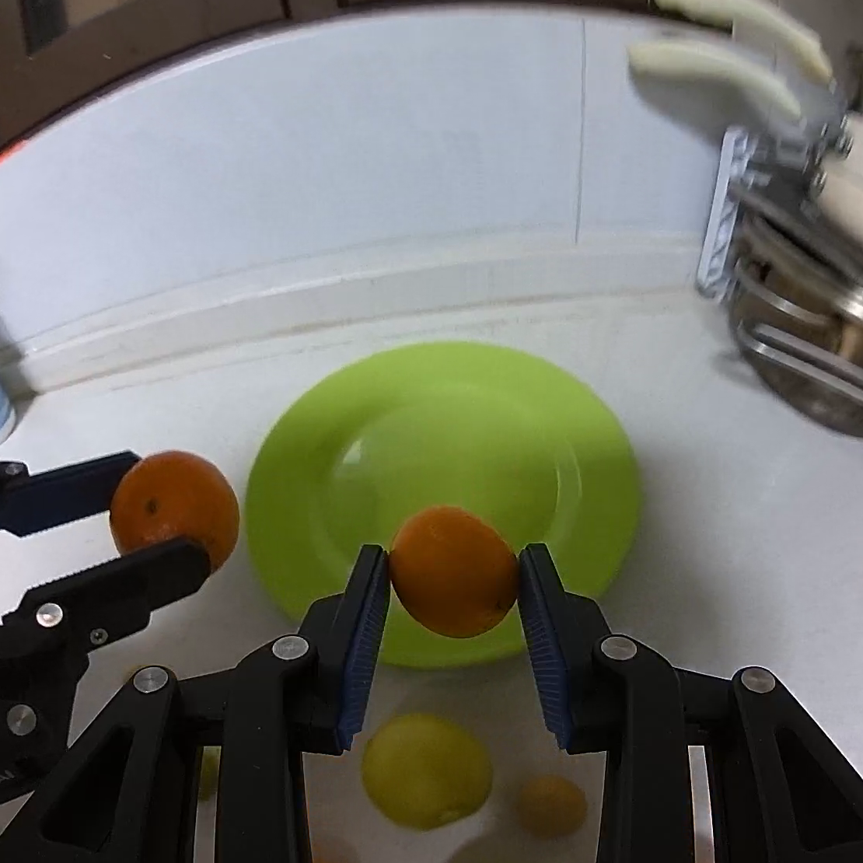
shallower of the yellow-green fruit located at 427,772 and the orange located at 452,568:
The orange.
the orange located at 452,568 width, estimated:
35 millimetres.
